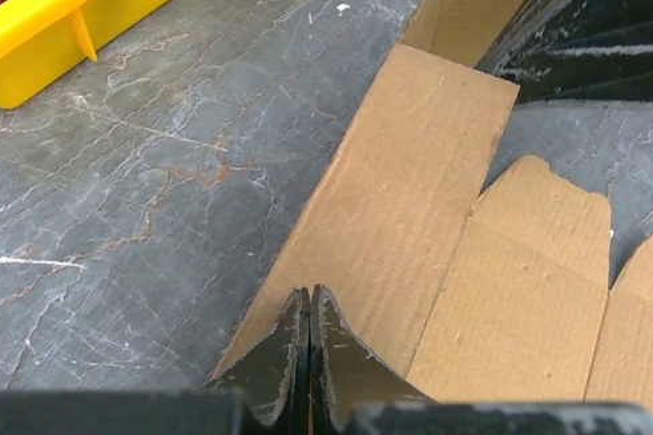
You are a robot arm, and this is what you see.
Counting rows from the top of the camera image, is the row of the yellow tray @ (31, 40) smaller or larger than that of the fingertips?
smaller

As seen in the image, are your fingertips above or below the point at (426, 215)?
below

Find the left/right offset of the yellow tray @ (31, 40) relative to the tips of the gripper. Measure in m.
0.123 m to the left

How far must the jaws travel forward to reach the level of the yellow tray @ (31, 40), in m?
0.131 m

